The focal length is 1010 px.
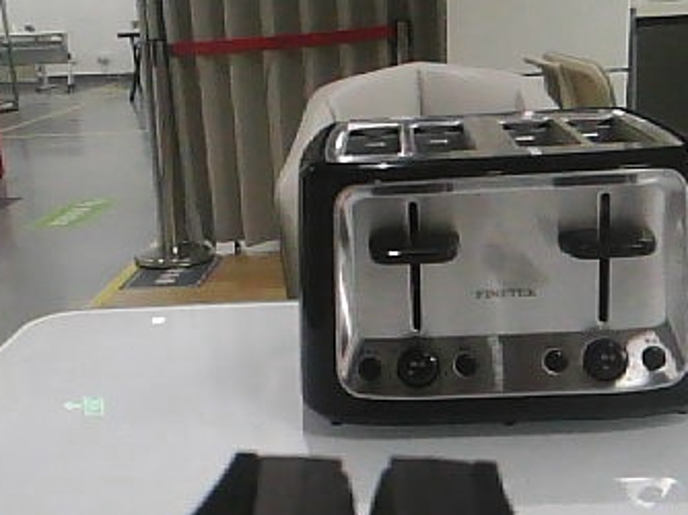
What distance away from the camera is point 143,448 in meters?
0.65

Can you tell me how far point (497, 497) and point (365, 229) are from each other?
507 mm

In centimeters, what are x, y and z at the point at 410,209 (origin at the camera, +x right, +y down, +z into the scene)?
(4.0, -2.9, 60.9)

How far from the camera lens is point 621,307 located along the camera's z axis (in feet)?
2.04

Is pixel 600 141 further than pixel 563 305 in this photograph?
Yes

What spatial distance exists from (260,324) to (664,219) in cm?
39.5

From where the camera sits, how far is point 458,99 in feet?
5.22

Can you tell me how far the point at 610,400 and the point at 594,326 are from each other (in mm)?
47

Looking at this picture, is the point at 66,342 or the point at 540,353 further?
the point at 66,342

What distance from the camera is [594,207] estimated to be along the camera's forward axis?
60.5 centimetres

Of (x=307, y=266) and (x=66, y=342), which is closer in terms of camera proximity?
(x=307, y=266)

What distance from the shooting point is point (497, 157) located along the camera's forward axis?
23.98 inches

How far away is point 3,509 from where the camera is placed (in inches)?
22.69

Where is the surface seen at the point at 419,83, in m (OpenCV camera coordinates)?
(0.120, -0.277, 1.623)

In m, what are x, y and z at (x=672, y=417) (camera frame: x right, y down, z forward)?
(0.215, 0.104, 0.654)

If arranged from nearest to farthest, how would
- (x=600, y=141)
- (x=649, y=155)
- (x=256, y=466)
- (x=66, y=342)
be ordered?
(x=256, y=466) < (x=649, y=155) < (x=600, y=141) < (x=66, y=342)

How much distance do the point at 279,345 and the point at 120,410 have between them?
161 millimetres

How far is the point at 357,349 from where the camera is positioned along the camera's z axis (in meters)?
0.63

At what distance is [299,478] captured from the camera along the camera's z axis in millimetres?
110

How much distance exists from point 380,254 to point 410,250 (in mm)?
19

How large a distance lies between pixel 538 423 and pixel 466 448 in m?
0.06

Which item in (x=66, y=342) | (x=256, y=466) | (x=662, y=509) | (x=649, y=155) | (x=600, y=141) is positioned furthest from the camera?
(x=66, y=342)

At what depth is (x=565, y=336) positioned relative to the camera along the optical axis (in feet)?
2.05
